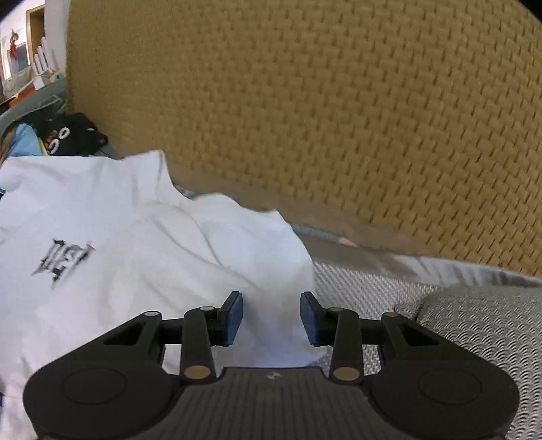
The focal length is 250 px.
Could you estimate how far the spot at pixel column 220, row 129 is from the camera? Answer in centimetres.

The spot at pixel column 220, row 129 sits about 26.6 cm away.

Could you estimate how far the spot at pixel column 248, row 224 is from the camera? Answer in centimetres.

The spot at pixel column 248, row 224 sits about 18.4 cm away.

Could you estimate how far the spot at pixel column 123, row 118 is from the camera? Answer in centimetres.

The spot at pixel column 123, row 118 sits about 31.2 cm away.

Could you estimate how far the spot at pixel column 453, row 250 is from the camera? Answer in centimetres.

The spot at pixel column 453, row 250 sits about 22.5 cm away.

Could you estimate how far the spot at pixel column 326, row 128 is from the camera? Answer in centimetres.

The spot at pixel column 326, row 128 sits about 23.3 cm away.

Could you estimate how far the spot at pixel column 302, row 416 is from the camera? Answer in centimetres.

The spot at pixel column 302, row 416 sits about 4.0 cm away.

